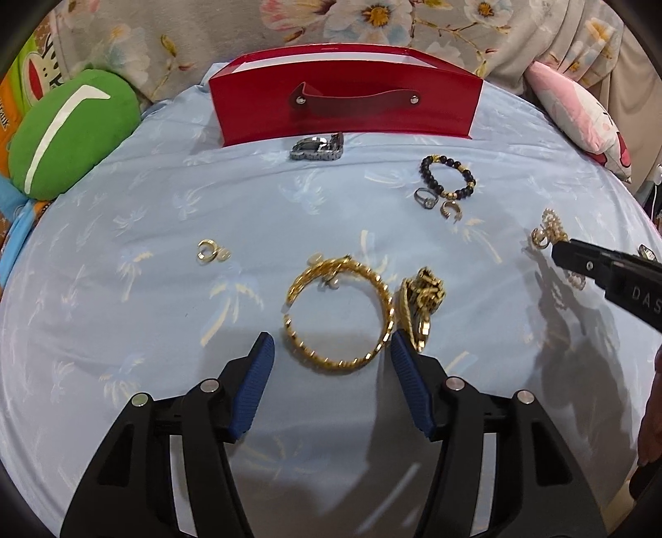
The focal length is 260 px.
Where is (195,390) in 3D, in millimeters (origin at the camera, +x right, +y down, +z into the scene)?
(-46, 41, 70)

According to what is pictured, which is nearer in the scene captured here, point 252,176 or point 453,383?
point 453,383

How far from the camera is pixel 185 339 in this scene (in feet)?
0.41

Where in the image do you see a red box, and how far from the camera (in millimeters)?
[348,112], 217 millimeters

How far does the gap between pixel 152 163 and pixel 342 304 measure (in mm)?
319

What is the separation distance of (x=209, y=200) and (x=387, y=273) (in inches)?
6.24

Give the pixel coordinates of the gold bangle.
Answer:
(339, 311)

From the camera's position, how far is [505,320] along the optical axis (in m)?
0.13

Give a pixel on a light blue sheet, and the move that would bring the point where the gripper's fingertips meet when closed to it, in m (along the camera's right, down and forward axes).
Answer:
(124, 290), offset (-0.154, -0.019, 0.013)

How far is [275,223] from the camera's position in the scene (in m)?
0.18

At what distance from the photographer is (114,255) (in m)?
0.17

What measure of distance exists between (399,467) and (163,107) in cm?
74.4

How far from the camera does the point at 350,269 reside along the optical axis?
0.484 feet

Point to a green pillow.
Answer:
(70, 133)

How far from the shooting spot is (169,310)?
13.5cm

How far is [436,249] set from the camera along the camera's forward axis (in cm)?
15.9

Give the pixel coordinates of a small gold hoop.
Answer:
[450, 210]

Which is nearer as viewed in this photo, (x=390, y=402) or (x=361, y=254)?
(x=390, y=402)

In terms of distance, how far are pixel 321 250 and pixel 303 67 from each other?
0.640ft

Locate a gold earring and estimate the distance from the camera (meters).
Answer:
[209, 251], 0.162 meters

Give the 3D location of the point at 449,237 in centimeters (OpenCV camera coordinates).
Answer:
(8.3, -2.2, 16.6)

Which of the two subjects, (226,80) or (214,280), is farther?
(226,80)

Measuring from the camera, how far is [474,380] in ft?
0.35
